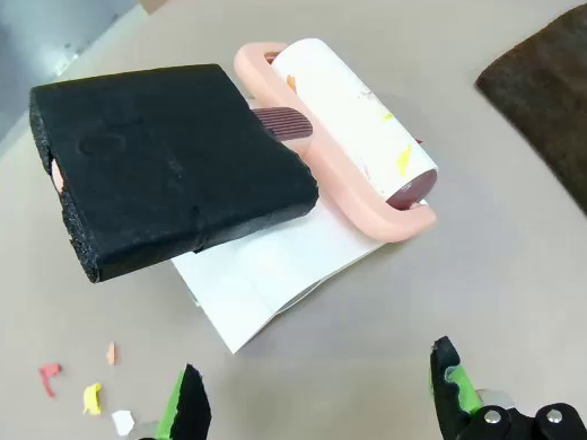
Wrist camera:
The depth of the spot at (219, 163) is 14.0 cm.
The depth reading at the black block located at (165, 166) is 13.0 cm.
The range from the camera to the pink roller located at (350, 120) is 19.7 cm.
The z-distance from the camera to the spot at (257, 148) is 15.2 cm.
